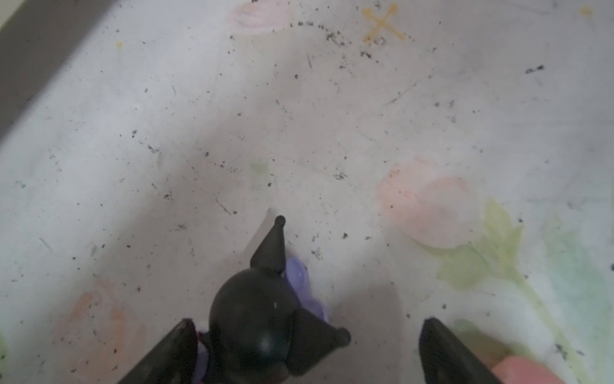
Of the point at column 544, row 266 and the point at column 44, row 338, which one is farther from the camera?
=> the point at column 44, row 338
Work out how far the point at column 388, row 69 is from the point at column 552, row 161.
=> 0.082 m
Give the depth of the point at column 388, row 69 relative to the camera.
=> 0.135 m
